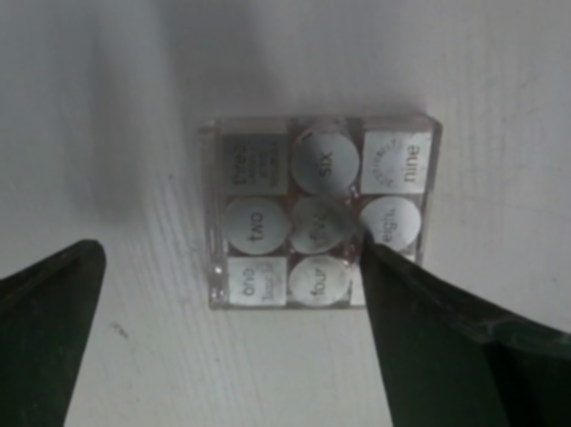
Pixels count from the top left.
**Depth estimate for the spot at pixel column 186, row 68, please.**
Roughly 13.7 centimetres

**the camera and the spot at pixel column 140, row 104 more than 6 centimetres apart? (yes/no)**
Yes

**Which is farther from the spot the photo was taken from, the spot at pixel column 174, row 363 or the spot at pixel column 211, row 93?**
The spot at pixel column 174, row 363

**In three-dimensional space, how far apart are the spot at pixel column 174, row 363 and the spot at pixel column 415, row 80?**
Roughly 13.5 centimetres

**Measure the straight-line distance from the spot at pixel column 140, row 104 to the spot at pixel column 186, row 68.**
Roughly 1.8 centimetres

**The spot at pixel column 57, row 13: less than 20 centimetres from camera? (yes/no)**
Yes

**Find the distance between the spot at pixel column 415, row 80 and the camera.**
Roughly 14.2 centimetres

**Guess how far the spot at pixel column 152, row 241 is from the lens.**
Roughly 16.2 centimetres

